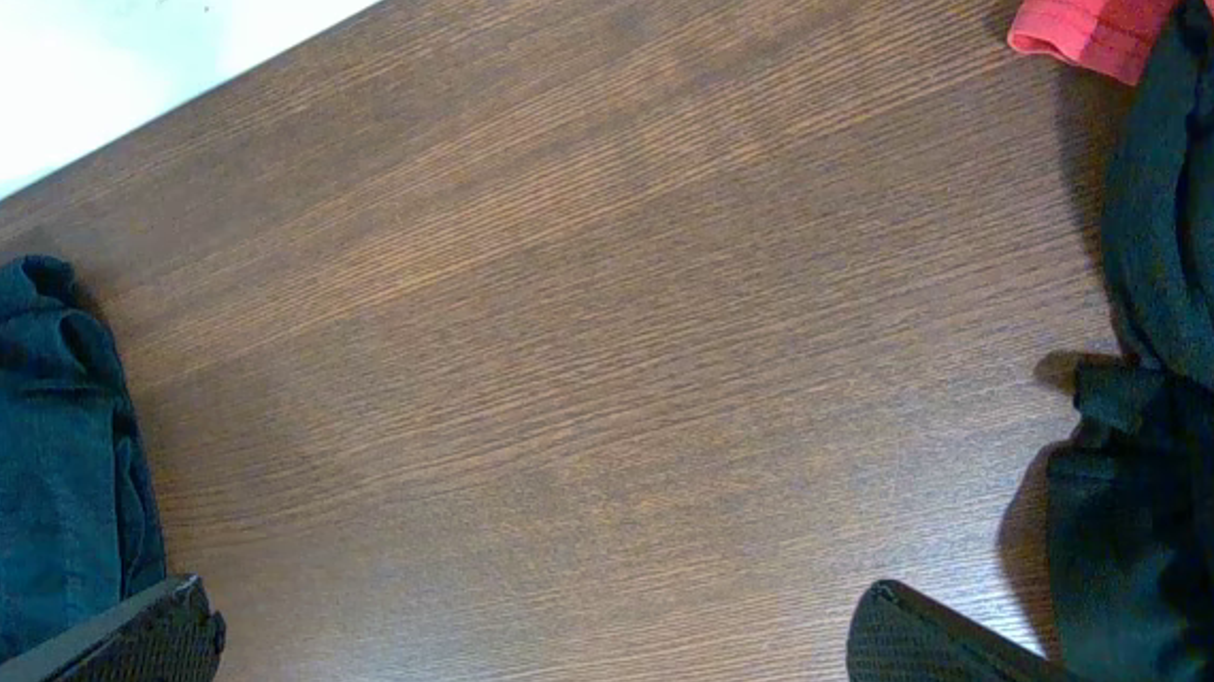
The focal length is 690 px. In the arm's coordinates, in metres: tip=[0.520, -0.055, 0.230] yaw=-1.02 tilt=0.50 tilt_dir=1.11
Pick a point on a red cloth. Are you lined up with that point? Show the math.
Red cloth: pixel (1089, 22)
Where the gripper would land: (675, 431)
Gap right in the picture ~ 0.158 m
Gap up in the picture ~ 0.166 m
Picture right, in the arm's axes = (cos(yaw), sin(yaw)) = (cos(-1.02), sin(-1.02)) = (0.523, -0.852)
Picture up, in the arm's axes = (-sin(yaw), cos(yaw)) = (0.852, 0.523)
Move = gap right * picture right + gap up * picture up = 0.158 * (0.523, -0.852) + 0.166 * (0.852, 0.523) = (0.224, -0.048) m
Target = tip + move = (0.520, -0.055) + (0.224, -0.048) = (0.744, -0.103) m
Distance to move = sqrt(0.224**2 + (-0.048)**2) = 0.229 m
Lined up (within 0.02 m)? 0.229 >= 0.02, so no
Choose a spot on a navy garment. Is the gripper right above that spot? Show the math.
Navy garment: pixel (7, 504)
Where the gripper would land: (675, 431)
Gap right in the picture ~ -0.343 m
Gap up in the picture ~ -0.046 m
Picture right, in the arm's axes = (cos(yaw), sin(yaw)) = (cos(-1.02), sin(-1.02)) = (0.523, -0.852)
Picture up, in the arm's axes = (-sin(yaw), cos(yaw)) = (0.852, 0.523)
Move = gap right * picture right + gap up * picture up = -0.343 * (0.523, -0.852) + (-0.046) * (0.852, 0.523) = (-0.219, 0.268) m
Target = tip + move = (0.520, -0.055) + (-0.219, 0.268) = (0.301, 0.213) m
Distance to move = sqrt((-0.219)**2 + 0.268**2) = 0.346 m
Lined up (within 0.02 m)? 0.346 >= 0.02, so no
